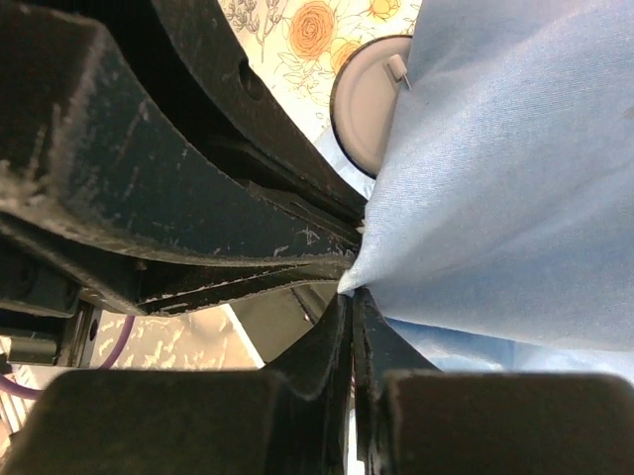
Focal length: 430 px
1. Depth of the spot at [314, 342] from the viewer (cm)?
9.3
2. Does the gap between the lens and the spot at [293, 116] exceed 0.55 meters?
no
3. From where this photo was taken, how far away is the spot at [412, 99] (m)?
0.113
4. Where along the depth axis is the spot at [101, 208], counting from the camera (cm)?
5.2
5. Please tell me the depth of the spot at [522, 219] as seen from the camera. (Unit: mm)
138
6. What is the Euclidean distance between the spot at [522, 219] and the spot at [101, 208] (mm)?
127
